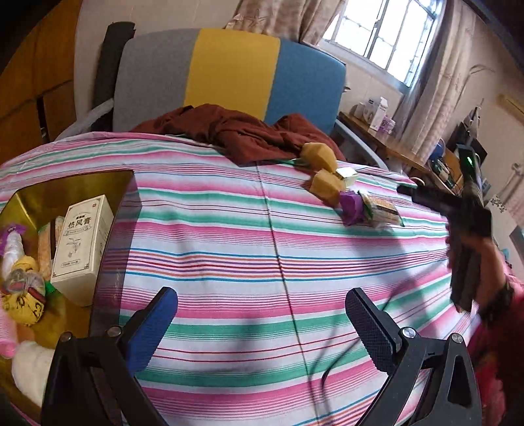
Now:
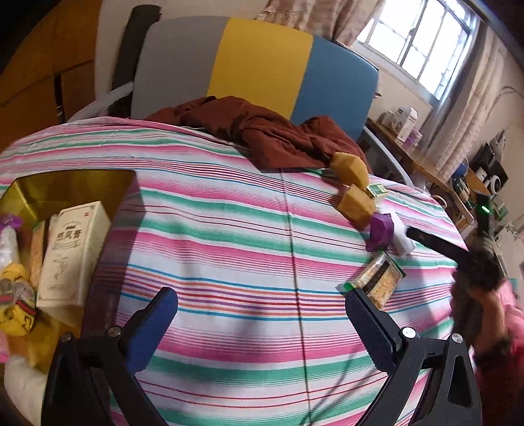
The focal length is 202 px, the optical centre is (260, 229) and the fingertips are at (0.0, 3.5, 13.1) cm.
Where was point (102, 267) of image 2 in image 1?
[108, 252]
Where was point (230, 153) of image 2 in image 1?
[210, 153]
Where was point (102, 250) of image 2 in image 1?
[108, 238]
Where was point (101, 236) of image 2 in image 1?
[107, 224]
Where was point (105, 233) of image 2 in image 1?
[110, 224]
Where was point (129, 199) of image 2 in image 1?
[127, 197]
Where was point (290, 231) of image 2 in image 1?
[268, 211]
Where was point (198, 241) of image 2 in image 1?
[189, 224]
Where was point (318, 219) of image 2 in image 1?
[293, 201]
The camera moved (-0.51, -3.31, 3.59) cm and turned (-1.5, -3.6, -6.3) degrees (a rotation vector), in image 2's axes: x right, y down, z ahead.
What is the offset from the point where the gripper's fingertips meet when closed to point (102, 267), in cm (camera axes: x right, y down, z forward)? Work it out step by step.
Same point in image 1: (108, 252)
Lens distortion: too large to triangulate
Depth ≈ 11.1 cm
Right of the camera ≈ -11.4 cm
Down from the camera ≈ 2.7 cm
Offset = (right, down, depth) − fingertips = (-11.4, 2.7, 11.1) − (0.0, 3.5, 13.1) = (-11.4, -0.8, -2.0) cm
Would closing now pinch that exact spot? no
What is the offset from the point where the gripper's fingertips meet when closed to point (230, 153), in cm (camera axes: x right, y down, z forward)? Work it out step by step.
Same point in image 1: (210, 153)
Lens distortion: small
With the camera's turn undone = (210, 153) rotated by (1.5, 3.6, 6.3) degrees = (232, 144)
Disparity in y = 144 − 153 = -9 px, too small to triangulate
Depth ≈ 31.7 cm
Right of the camera ≈ -5.0 cm
Down from the camera ≈ -12.6 cm
Offset = (right, down, depth) − fingertips = (-5.0, -12.6, 31.7) − (0.0, 3.5, 13.1) = (-5.0, -16.1, 18.6) cm
Would closing now pinch that exact spot? no
